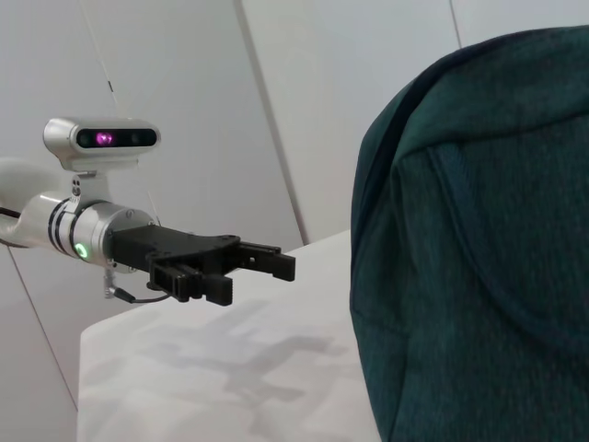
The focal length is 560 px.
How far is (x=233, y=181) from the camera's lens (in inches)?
55.87

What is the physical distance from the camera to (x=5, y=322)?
1.384 metres

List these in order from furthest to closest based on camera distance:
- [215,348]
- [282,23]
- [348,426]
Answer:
[282,23], [215,348], [348,426]

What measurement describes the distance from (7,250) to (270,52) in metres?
0.778

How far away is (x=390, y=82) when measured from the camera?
84.8cm

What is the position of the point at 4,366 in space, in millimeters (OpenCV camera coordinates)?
(-741, 358, 1405)

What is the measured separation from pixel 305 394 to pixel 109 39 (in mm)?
1114

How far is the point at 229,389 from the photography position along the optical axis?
1.563 ft

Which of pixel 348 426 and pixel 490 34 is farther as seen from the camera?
pixel 490 34

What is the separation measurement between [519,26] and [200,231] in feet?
3.239

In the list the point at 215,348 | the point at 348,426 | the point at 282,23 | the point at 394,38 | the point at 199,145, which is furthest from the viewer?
the point at 199,145

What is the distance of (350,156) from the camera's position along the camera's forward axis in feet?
3.473

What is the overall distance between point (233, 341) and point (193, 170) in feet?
2.896

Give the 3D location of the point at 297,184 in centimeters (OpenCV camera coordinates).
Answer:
(-0.7, -9.5, 138.2)

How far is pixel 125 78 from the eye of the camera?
4.315 ft

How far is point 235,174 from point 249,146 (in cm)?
8.0

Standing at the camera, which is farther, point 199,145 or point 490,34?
point 199,145

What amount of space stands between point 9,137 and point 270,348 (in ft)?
3.443

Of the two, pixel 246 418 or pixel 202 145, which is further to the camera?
pixel 202 145

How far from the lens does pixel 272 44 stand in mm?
1212

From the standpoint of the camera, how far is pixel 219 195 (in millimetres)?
1421

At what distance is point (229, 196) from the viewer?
4.680 feet

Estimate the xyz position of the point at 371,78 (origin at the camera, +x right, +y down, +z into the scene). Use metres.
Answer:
(0.113, -0.230, 0.891)
